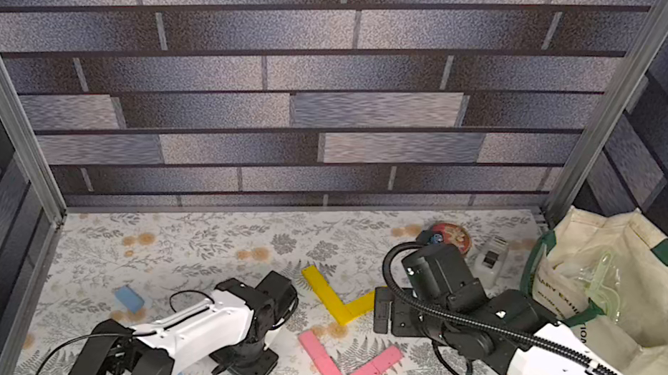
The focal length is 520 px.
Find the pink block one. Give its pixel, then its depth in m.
(384, 361), 0.983 m
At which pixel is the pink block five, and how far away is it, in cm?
(313, 347), 100.2 cm
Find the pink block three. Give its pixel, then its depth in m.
(327, 365), 0.972 m
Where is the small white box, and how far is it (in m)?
(488, 260), 1.087 m
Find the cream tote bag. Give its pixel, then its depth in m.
(615, 279), 0.965 m
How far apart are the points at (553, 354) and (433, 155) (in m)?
0.742
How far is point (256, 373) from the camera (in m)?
0.845
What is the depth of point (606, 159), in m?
1.086
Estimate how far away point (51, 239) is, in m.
1.247
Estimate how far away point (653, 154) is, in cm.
94.8
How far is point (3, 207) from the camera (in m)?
1.052
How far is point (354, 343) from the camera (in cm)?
101.3
